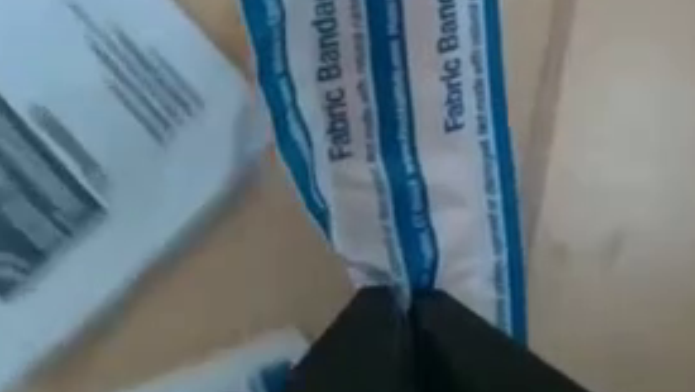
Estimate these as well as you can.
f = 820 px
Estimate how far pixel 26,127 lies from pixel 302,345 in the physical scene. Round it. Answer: 5 centimetres
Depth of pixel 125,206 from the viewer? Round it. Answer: 12 centimetres
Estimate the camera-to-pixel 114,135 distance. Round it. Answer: 12 centimetres
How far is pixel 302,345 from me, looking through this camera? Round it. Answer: 12 centimetres
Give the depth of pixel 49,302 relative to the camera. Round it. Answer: 12 centimetres
